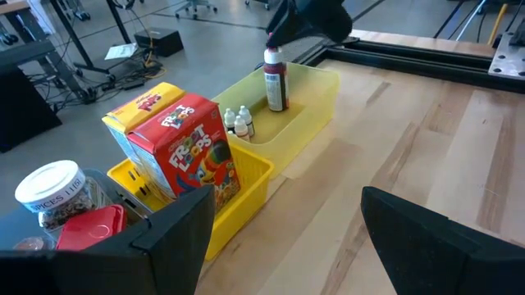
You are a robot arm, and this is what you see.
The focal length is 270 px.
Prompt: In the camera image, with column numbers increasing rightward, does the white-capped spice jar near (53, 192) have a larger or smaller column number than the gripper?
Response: smaller

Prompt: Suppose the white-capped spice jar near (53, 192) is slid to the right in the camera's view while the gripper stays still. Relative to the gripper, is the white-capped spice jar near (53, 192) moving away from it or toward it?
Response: toward it

